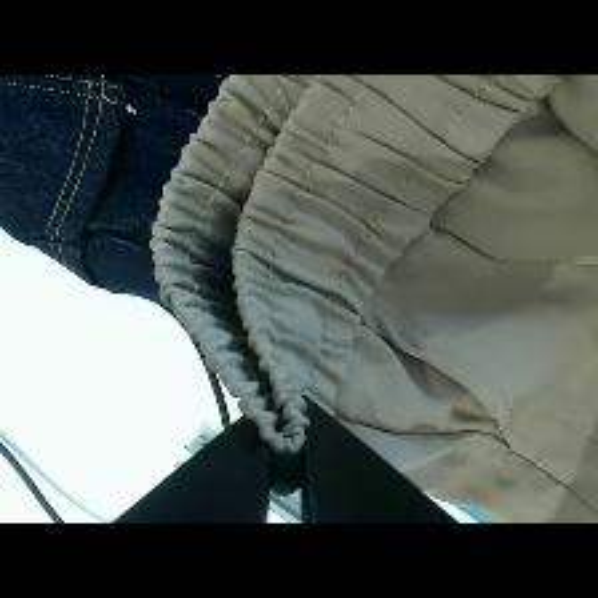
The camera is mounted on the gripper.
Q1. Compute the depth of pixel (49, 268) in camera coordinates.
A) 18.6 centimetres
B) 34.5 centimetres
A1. B

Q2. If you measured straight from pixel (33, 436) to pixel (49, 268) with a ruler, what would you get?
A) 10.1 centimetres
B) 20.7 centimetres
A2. A

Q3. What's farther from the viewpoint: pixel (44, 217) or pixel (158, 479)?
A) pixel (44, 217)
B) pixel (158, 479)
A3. B

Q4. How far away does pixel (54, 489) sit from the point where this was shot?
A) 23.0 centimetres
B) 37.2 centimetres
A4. B

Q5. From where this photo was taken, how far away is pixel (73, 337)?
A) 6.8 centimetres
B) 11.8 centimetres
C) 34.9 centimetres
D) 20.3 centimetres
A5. C

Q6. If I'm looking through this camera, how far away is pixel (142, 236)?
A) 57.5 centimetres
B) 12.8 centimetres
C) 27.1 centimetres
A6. C

